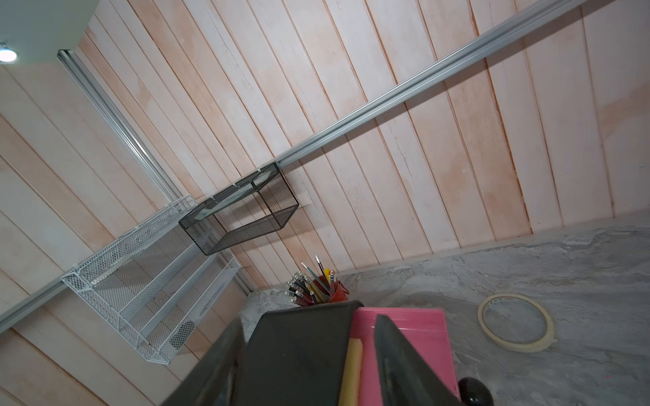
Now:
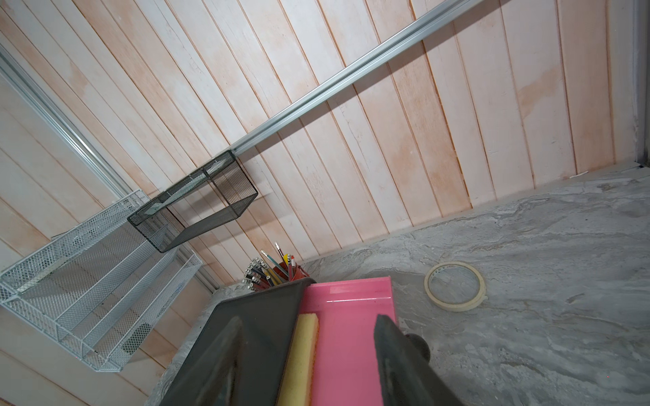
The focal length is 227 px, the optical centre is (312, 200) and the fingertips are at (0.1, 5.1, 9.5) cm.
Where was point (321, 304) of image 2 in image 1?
[367, 329]
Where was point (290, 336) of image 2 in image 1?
[343, 362]
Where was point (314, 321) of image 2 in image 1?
[360, 346]
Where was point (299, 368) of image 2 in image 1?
[349, 396]
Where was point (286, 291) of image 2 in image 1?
[334, 311]
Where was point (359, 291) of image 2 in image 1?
[408, 320]
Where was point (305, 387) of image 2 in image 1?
out of view
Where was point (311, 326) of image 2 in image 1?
[357, 351]
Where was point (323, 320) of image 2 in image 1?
[368, 345]
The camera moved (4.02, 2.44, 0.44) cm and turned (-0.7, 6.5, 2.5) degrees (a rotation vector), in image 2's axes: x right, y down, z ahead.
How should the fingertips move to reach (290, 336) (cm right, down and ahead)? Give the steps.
Same point in image 1: (343, 362)
Lens distortion: small
With the camera's turn undone = (343, 362) rotated by (0.7, -6.5, -2.5) degrees = (324, 355)
Parallax in x = 324 − 290 = 34 px
Pixels from centre = 324 − 312 = 12 px
Depth = (focal length × move right − pixels from centre × move ahead) / parallax = (227 × 4.02 − 12 × 0.44) / 34 = (912.54 − 5.28) / 34 = 907.26 / 34 = 26.7 cm
Right of the camera ≈ -2.5 cm
Down from the camera ≈ 15.0 cm
From the fingertips = (right, down, depth) − fingertips = (-2.5, 15.0, 26.7) − (0.1, 5.1, 9.5) = (-2.6, 9.9, 17.2) cm
Between the fingers? no
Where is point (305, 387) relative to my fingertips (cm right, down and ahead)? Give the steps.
Same point in image 1: out of view, so can't triangulate
Estimated depth ≈ 23.9 cm
Right of the camera ≈ -0.7 cm
Down from the camera ≈ 18.5 cm
From the fingertips = (right, down, depth) − fingertips = (-0.7, 18.5, 23.9) − (0.1, 5.1, 9.5) = (-0.8, 13.4, 14.4) cm
Between the fingers? no
